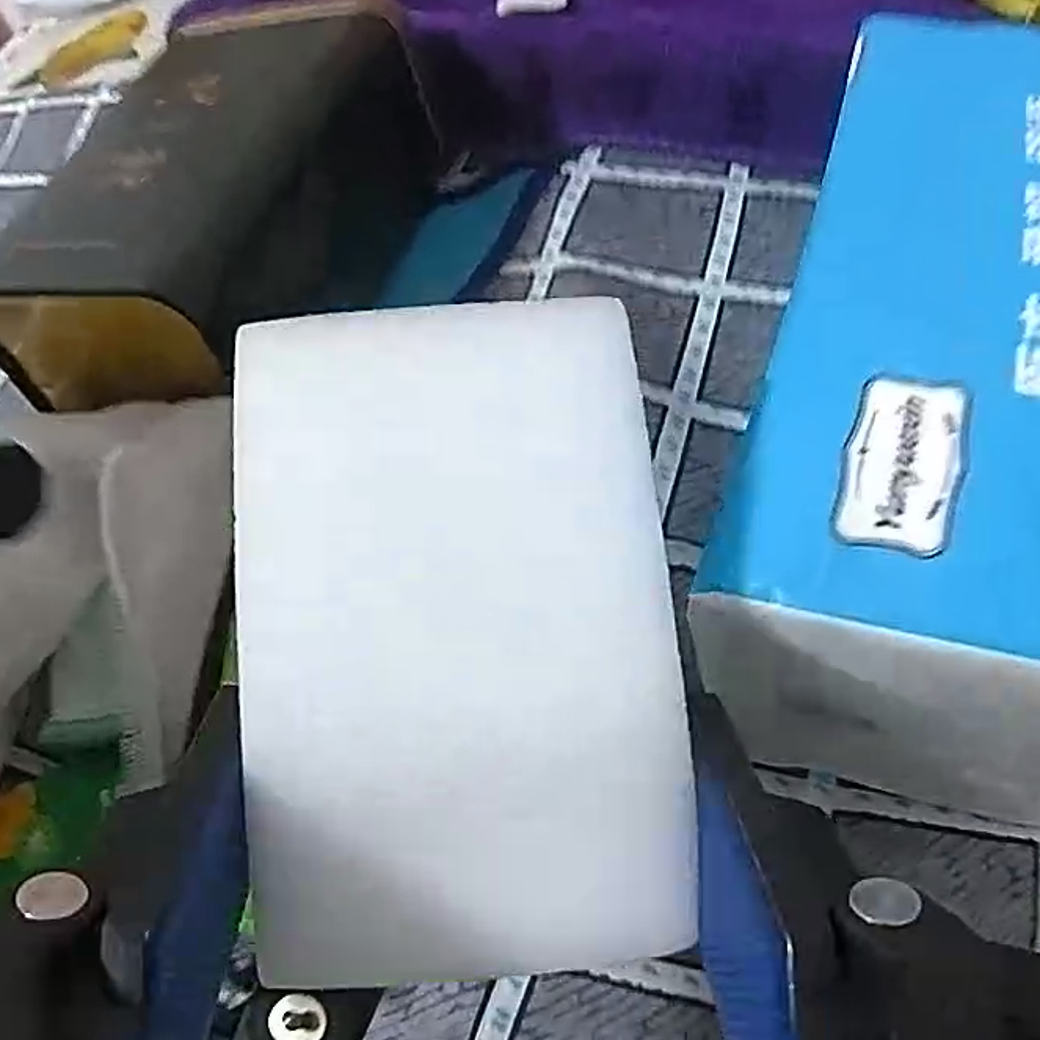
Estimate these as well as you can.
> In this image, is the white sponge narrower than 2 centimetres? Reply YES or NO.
NO
